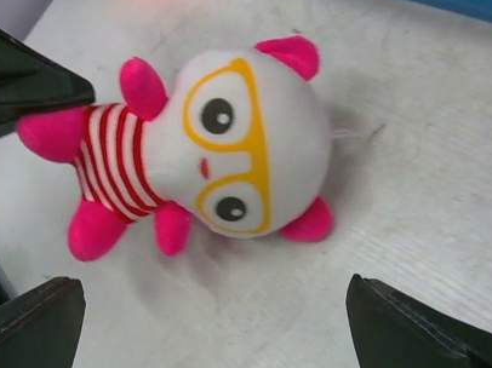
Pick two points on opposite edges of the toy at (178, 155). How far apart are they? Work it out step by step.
Actual span ≈ 16.6 cm
Edges: (76, 170), (331, 135)
Span in pixels = √((331 − 76)² + (170 − 135)²) = 257 px
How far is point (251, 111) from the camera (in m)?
0.27
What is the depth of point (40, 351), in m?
0.11
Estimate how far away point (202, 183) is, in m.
0.28
